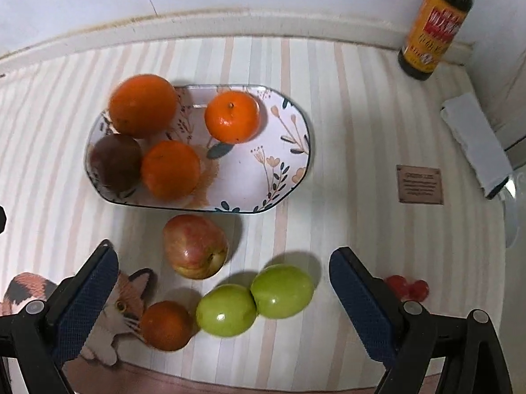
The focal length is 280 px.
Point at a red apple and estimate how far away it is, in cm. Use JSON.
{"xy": [196, 245], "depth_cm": 23.8}
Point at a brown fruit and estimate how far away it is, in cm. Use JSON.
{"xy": [116, 154], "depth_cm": 27.6}
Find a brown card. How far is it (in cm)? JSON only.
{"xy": [418, 184], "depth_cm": 28.1}
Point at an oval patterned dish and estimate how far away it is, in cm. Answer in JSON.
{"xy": [250, 176], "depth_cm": 30.8}
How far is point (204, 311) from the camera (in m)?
0.23
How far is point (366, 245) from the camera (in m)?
0.27
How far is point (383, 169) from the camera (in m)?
0.29
